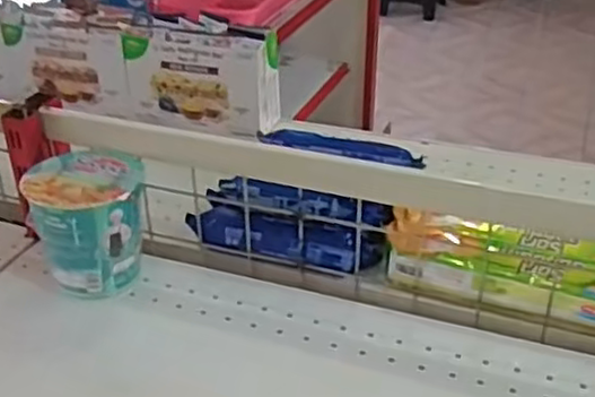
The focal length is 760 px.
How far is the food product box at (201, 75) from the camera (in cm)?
96.9
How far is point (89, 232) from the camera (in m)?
0.66
